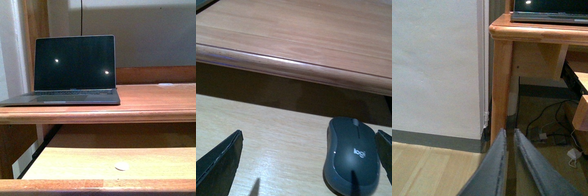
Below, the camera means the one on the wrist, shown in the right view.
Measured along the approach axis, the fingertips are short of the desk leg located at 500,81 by 0.27 m.
